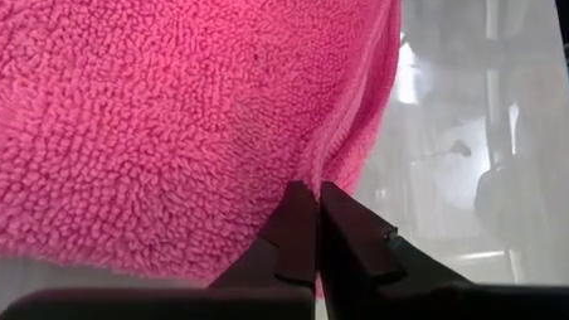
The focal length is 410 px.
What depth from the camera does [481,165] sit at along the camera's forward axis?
0.17 metres

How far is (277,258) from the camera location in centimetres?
6.6

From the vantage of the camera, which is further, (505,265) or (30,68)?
(505,265)

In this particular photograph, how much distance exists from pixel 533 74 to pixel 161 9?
175 millimetres

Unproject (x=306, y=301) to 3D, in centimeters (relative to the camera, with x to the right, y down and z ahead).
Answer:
(0.2, 1.2, 3.6)

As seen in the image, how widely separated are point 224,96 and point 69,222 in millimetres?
56

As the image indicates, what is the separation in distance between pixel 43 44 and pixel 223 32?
53 millimetres

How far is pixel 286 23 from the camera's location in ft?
0.46

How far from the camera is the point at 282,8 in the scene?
142 millimetres

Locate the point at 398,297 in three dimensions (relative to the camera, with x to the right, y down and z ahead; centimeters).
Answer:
(1.4, 1.7, 5.3)

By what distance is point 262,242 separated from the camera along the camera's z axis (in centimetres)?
7.2

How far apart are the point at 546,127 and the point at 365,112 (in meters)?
0.11

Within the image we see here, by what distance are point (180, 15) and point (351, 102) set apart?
6.3 centimetres

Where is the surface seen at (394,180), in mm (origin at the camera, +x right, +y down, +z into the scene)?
(39, 7, 147)

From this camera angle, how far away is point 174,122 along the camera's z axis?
0.387 feet

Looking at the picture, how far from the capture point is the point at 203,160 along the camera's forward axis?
0.12m

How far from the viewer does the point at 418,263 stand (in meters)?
0.07

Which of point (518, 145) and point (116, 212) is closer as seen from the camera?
point (116, 212)

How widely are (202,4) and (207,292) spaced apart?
0.378ft

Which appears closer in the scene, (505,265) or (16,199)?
(16,199)

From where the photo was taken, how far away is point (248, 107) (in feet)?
0.42
